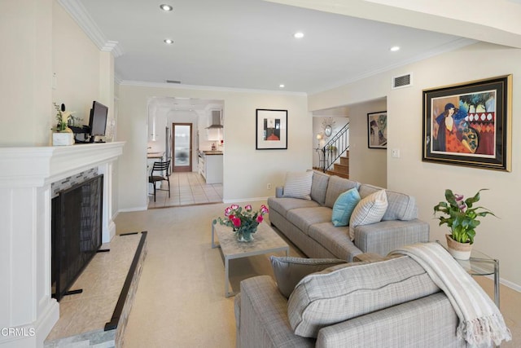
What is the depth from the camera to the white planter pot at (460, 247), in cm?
190.1
